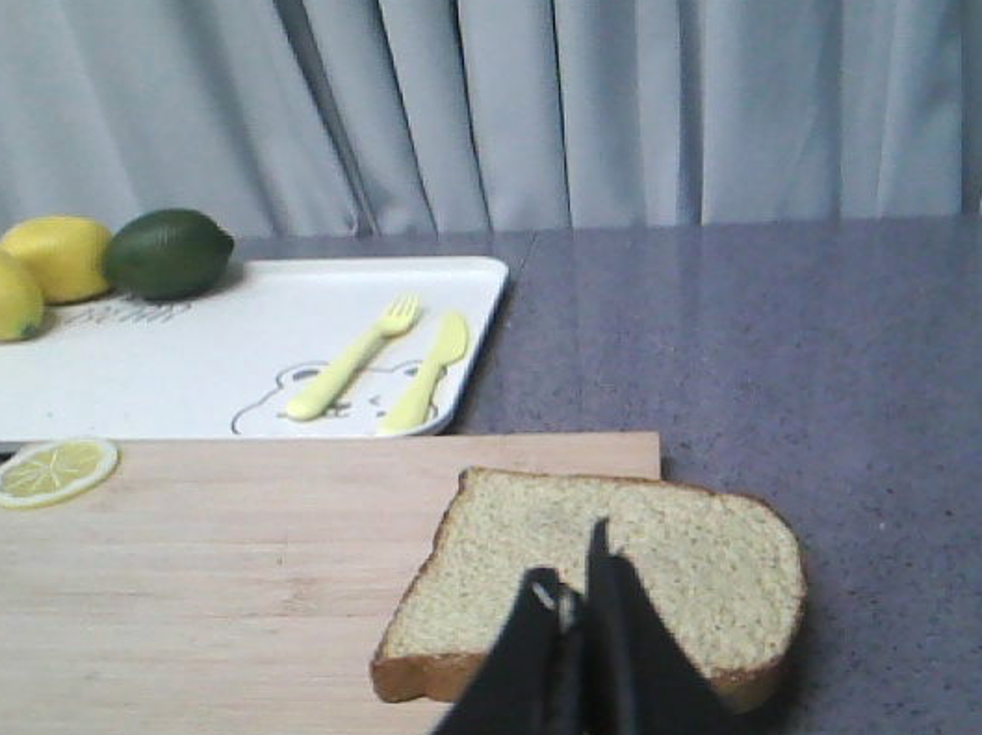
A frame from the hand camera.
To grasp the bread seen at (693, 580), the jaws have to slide right.
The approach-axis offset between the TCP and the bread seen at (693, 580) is 18.7 cm.
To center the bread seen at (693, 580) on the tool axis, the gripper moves 4.2 cm right and 11.2 cm down.
